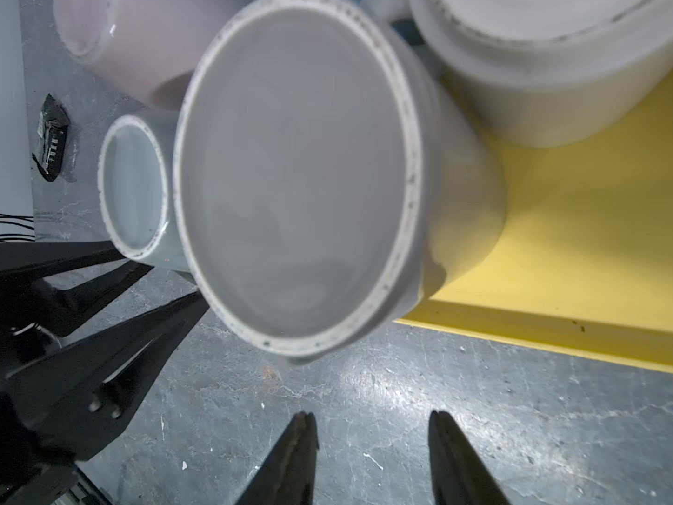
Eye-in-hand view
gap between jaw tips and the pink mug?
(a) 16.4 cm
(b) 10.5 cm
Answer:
a
